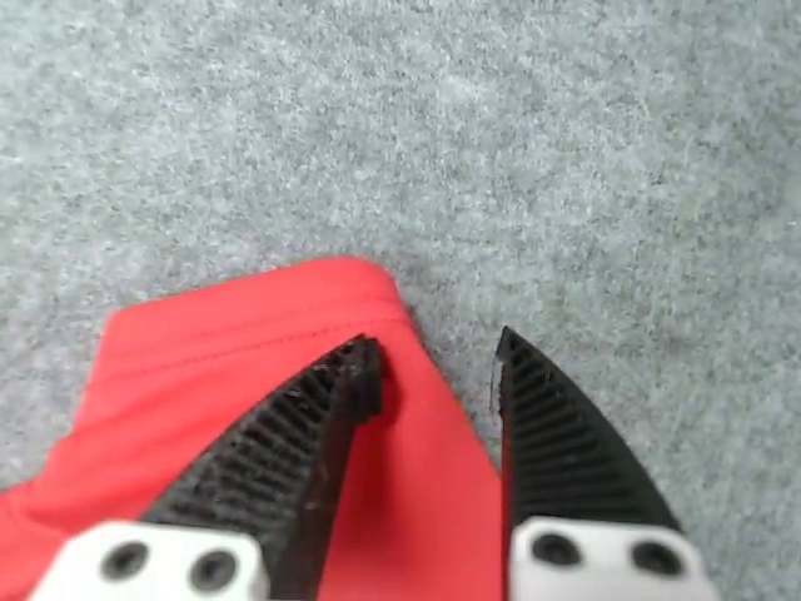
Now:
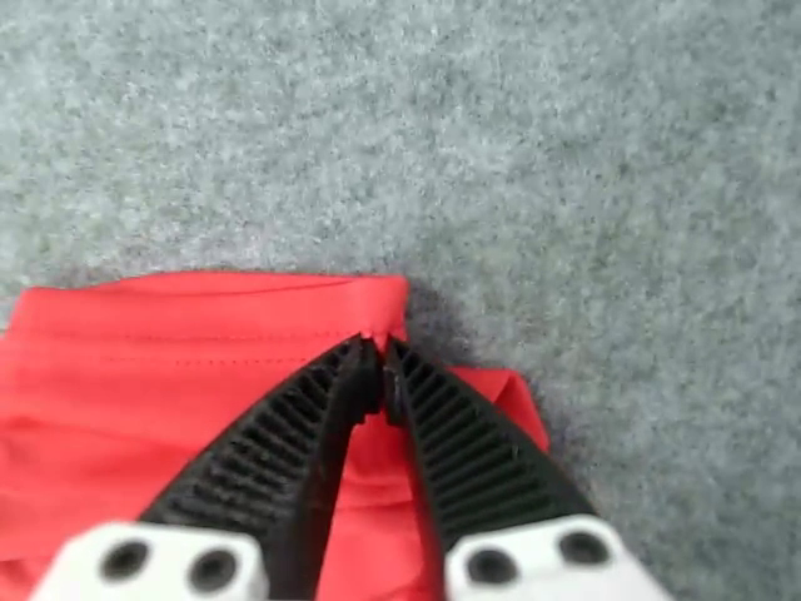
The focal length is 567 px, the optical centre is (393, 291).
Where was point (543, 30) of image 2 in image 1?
[674, 241]
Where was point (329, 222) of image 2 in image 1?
[452, 336]
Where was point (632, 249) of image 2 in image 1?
[700, 444]
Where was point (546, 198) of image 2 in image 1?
[642, 377]
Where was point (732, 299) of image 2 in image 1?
[766, 510]
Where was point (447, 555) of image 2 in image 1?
on the gripper
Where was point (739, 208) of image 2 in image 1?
[788, 435]
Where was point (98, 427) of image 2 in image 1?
[177, 464]
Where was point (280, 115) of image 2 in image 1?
[438, 232]
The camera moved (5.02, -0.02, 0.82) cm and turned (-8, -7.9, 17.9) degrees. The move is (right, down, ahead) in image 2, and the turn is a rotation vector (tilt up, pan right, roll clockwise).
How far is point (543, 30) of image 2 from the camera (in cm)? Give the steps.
In image 1: (674, 241)
Lens distortion: small
Without the rotation = (674, 241) rotated by (8, 7.9, -17.9) degrees = (744, 45)
Parallax in x = 744 - 543 = 201 px
Pixels from centre = 744 - 393 = 351 px
Depth = (focal length · move right - pixels from centre · move ahead) / parallax = (567 · 5.02 - 351 · 0.82) / 201 = (2846.34 - 287.82) / 201 = 2558.52 / 201 = 12.7 cm
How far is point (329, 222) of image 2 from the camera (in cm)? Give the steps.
In image 1: (452, 336)
Lens distortion: small
Without the rotation = (452, 336) rotated by (8, 7.9, -17.9) degrees = (531, 225)
Parallax in x = 531 - 329 = 202 px
Pixels from centre = 531 - 393 = 138 px
Depth = (focal length · move right - pixels from centre · move ahead) / parallax = (567 · 5.02 - 138 · 0.82) / 202 = (2846.34 - 113.16) / 202 = 2733.18 / 202 = 13.5 cm
